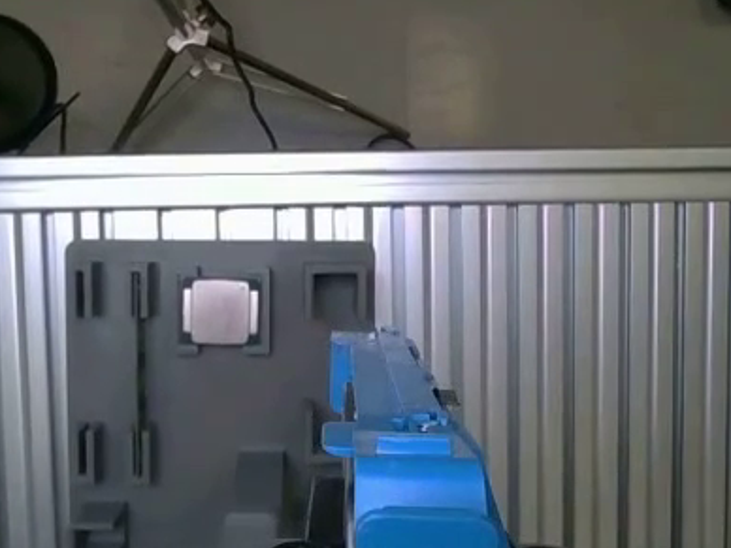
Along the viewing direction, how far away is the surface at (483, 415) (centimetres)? Approximately 52.6 cm
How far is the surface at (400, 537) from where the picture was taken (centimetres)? Approximately 10.6 cm
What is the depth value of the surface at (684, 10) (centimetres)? Approximately 138.8 cm
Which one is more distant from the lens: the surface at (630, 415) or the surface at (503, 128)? The surface at (503, 128)
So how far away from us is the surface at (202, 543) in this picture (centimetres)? Approximately 49.9 cm
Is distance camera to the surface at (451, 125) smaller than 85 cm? No
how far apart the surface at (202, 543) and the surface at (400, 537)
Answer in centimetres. Approximately 43.4 cm
